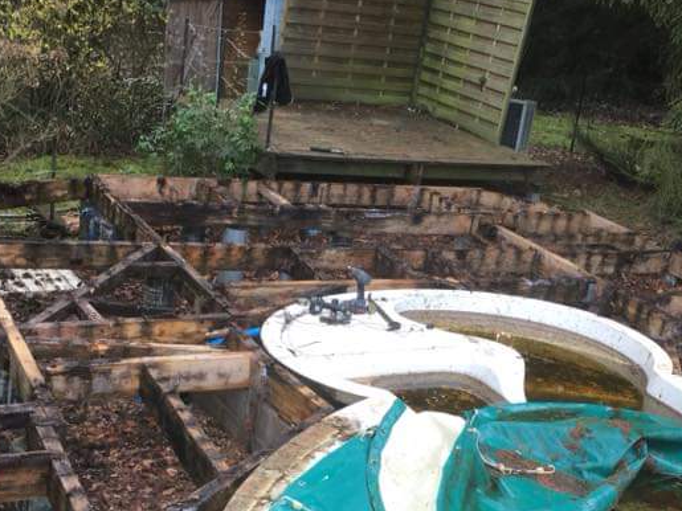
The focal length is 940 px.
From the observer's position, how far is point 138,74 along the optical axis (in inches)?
523

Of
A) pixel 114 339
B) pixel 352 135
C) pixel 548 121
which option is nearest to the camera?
pixel 114 339

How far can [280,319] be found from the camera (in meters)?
6.66

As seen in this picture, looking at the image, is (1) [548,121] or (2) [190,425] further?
(1) [548,121]

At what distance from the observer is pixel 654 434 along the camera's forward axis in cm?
514

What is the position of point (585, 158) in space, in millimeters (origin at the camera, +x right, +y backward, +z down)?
(3972, -15341, -1572)

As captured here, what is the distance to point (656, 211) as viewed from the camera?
11950mm

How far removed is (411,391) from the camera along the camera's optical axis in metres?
6.46

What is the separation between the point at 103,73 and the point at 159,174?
1983 mm

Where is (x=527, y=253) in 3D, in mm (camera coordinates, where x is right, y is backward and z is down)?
(1763, -8901, -16)

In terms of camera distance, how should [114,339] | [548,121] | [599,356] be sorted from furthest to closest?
[548,121] → [599,356] → [114,339]

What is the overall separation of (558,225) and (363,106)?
5.03 metres

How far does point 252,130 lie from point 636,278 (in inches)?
173

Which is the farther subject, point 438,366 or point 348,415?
point 438,366

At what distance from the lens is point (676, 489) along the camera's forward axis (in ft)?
16.9

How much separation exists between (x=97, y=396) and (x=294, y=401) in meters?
1.16

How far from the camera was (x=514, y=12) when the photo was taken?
12338mm

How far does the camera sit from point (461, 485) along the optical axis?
15.2 ft

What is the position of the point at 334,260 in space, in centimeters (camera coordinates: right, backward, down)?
(-6, -850, 4)

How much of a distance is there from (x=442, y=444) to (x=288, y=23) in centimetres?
946

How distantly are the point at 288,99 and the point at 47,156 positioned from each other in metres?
3.31

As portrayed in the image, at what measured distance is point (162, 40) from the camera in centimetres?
1345

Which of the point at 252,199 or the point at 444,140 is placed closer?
the point at 252,199
